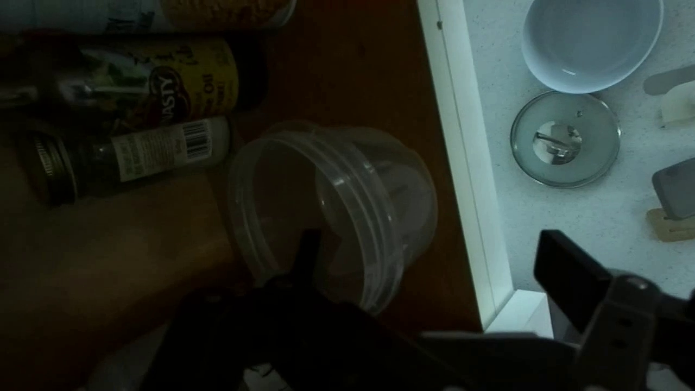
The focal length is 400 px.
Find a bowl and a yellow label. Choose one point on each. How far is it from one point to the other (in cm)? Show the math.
Bowl: at (589, 37), depth ≈ 60.5 cm
Yellow label: at (163, 82), depth ≈ 23.7 cm
Offset in the image plane ≈ 50.6 cm
Depth offset = 60.5 − 23.7 = 36.8 cm
Total distance = √(offset in the image plane² + depth offset²) = √(50.6² + 36.8²) = 62.6 cm
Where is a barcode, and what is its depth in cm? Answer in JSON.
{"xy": [196, 133], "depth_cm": 32.2}
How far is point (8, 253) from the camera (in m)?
0.298
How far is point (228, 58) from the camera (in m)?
0.269
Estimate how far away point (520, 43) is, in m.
0.677
